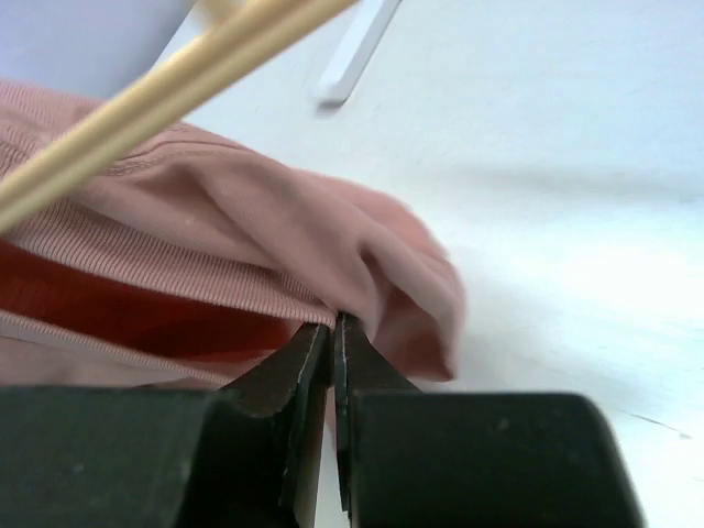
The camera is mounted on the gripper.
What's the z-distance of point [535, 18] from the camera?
36.1 centimeters.
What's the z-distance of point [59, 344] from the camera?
11.9 centimeters.
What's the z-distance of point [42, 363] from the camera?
12.6 centimeters.
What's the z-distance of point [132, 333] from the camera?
15.2 centimeters.
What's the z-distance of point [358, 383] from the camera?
8.2 centimeters.
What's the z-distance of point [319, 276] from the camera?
13.2 centimeters.
